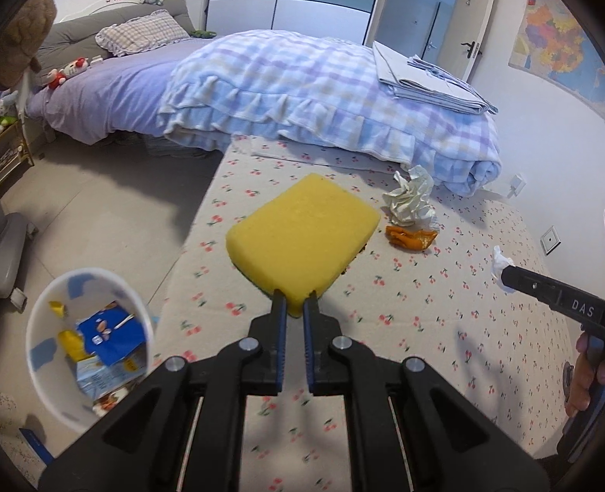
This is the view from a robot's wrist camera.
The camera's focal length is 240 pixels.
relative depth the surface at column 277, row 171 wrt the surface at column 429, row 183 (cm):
6.1
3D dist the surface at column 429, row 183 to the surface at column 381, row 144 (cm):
10.1
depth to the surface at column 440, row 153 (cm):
33.4
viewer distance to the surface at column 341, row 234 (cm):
13.6
